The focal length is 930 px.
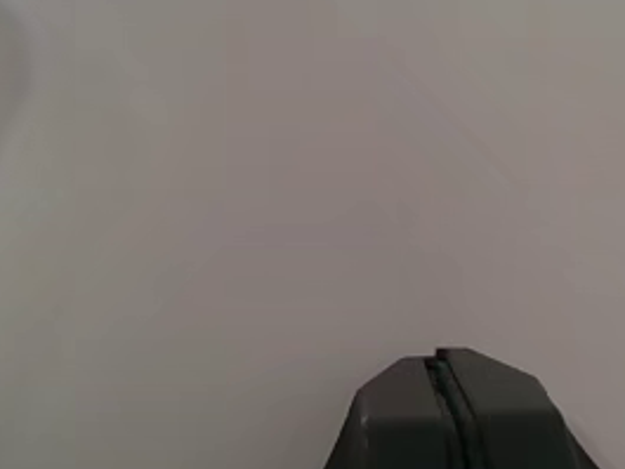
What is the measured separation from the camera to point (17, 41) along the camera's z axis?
117 mm

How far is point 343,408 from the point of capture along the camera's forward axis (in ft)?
0.31

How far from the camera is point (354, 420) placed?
0.253ft

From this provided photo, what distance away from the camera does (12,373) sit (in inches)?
3.82

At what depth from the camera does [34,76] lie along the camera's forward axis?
0.12 metres

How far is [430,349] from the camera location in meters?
0.10
